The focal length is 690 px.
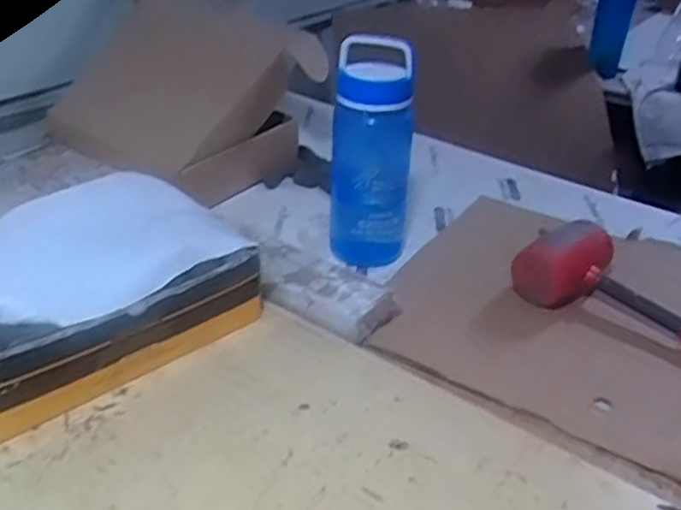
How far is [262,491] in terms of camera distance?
601 mm

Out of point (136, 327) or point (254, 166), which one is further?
point (254, 166)

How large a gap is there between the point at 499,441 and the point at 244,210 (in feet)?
1.772

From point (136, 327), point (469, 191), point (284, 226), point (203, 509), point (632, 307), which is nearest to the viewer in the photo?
point (203, 509)

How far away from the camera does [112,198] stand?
83.1cm

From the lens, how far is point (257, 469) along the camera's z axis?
2.041 feet

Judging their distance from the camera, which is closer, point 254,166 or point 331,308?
point 331,308

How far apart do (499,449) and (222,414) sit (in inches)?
10.64

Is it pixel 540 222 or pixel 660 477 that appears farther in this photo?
pixel 540 222

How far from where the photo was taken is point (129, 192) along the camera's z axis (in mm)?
841

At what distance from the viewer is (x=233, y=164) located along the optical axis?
1137 millimetres

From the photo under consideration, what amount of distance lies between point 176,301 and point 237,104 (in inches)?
18.72

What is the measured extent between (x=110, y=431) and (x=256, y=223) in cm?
42.3

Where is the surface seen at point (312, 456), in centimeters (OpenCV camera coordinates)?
(-2.5, 18.4, 62.8)

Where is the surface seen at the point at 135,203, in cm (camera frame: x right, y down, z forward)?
(-24.6, -6.2, 82.5)

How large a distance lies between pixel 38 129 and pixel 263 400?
75.8cm

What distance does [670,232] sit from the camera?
3.499ft

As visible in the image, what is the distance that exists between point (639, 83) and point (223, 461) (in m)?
1.614

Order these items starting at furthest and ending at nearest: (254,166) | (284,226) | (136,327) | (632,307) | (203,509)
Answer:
(254,166), (284,226), (632,307), (136,327), (203,509)

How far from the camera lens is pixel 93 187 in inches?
33.43

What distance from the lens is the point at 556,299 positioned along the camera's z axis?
2.990ft

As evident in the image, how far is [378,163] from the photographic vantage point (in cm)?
88.4

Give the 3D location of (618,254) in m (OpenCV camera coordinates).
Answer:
(0.472, -0.001, 1.165)
